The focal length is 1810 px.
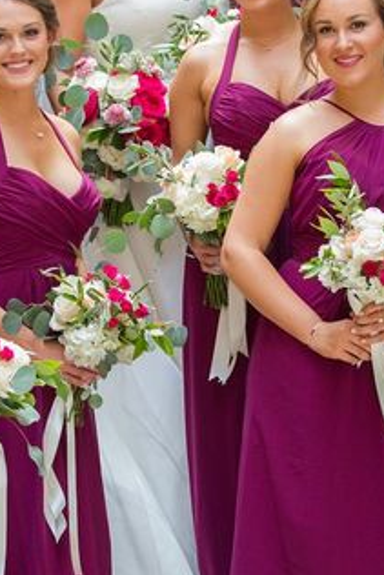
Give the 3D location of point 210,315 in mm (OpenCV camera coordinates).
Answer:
(51, 80, 5137)

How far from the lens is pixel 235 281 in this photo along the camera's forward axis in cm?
463

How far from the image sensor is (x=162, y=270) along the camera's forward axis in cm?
564

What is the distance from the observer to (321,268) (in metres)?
4.30

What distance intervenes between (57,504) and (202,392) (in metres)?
0.91

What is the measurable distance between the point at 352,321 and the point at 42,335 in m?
0.76

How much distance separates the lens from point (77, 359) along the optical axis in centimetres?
435

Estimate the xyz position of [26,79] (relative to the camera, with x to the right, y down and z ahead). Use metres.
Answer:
(-0.41, -0.52, 4.51)

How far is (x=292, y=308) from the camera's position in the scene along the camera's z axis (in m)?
4.51

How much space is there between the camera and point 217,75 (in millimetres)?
5059

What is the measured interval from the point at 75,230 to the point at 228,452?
0.93 metres

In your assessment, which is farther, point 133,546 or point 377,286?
point 133,546

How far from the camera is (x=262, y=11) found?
500cm

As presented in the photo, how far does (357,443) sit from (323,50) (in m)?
0.99

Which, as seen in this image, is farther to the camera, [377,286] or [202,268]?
[202,268]

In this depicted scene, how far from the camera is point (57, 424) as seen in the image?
4.44 meters

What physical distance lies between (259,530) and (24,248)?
3.08 feet

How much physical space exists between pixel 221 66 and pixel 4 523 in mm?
1619

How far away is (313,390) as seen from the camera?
4586mm

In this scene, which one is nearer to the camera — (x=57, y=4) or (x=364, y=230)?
(x=364, y=230)

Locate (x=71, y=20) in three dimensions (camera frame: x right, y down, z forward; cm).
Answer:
(-37, -81, 550)
